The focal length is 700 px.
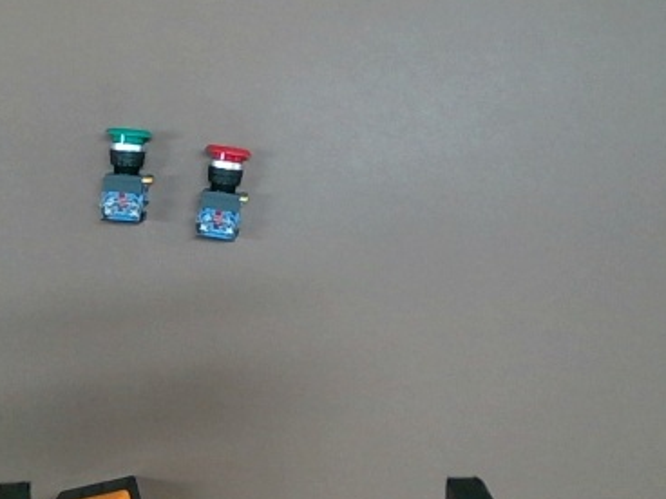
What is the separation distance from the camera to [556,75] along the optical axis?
0.618 metres

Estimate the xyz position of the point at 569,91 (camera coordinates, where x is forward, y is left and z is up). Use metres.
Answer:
(0.620, -0.205, 0.138)

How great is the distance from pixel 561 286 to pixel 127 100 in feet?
1.363

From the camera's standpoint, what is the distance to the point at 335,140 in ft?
2.000

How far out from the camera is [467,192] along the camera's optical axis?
622 millimetres

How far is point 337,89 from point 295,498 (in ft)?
1.204

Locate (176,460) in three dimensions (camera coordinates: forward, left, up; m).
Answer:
(0.625, 0.141, -0.190)

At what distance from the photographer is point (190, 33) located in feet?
1.939

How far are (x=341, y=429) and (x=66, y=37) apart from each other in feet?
1.380

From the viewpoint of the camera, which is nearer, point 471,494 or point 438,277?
point 471,494

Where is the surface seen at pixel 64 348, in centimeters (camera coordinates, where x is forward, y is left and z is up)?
(60.8, 23.9, -8.7)

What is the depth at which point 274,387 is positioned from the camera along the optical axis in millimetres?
625

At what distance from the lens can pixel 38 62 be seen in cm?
58.4

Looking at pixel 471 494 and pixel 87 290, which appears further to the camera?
pixel 87 290

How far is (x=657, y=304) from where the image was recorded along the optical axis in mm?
644

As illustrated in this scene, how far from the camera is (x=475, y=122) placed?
0.617 metres

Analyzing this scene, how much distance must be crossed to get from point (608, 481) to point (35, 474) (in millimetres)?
521

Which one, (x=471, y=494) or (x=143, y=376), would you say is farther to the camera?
(x=143, y=376)

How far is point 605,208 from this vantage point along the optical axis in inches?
24.90

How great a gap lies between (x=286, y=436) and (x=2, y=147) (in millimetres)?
357

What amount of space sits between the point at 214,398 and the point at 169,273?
0.390ft
